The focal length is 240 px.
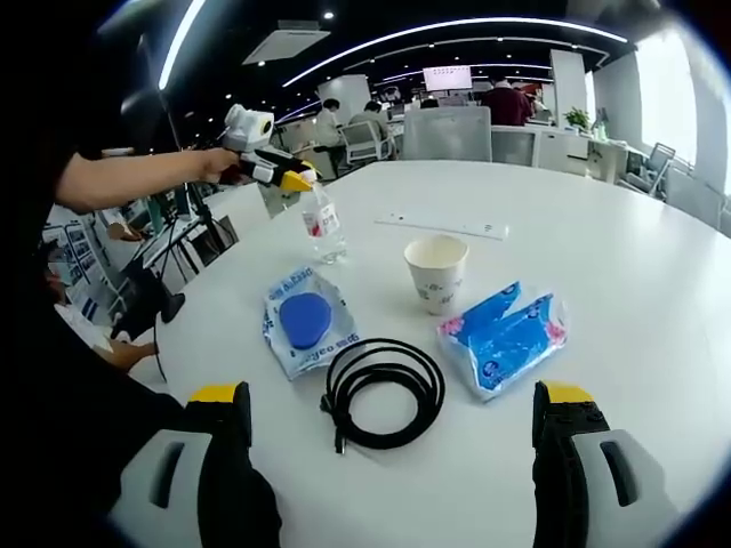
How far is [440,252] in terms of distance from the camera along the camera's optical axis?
29.4cm

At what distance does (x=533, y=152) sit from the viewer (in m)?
1.018

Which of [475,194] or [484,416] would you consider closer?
[484,416]

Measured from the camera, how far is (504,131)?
100.7 centimetres

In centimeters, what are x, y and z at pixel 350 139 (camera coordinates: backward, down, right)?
(-311.5, -204.0, -52.7)

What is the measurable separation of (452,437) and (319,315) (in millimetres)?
242

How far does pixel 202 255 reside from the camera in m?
1.667

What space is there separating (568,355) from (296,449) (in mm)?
329

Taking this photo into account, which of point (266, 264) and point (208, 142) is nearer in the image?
point (266, 264)

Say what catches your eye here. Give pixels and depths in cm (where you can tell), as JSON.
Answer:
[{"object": "black cable", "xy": [383, 388]}, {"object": "blue pouch", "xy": [306, 323], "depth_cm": 33.2}]

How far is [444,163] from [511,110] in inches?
82.45

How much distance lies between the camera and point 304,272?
0.425 meters

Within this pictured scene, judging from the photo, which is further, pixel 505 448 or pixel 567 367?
pixel 567 367

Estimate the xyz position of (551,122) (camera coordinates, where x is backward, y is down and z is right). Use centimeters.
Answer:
(-347.1, -335.8, 355.2)

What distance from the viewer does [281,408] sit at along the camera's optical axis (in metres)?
0.245

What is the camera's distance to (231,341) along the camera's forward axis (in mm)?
347

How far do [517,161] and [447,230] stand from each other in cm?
104.4

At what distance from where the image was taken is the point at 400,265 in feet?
1.370
